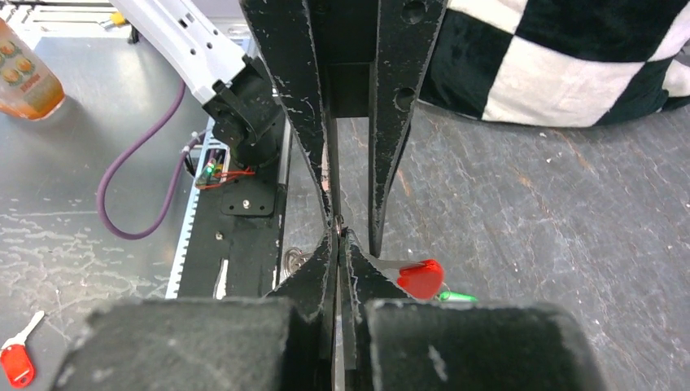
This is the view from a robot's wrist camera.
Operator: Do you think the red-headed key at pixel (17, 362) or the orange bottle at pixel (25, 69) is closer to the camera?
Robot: The red-headed key.
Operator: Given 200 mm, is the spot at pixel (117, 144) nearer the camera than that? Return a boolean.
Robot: False
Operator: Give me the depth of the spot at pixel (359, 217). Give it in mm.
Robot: 463 mm.
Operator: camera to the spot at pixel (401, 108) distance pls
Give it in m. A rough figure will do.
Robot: 0.14 m.
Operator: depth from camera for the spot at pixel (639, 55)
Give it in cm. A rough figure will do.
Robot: 41 cm.
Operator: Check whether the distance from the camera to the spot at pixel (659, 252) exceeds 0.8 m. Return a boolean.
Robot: False
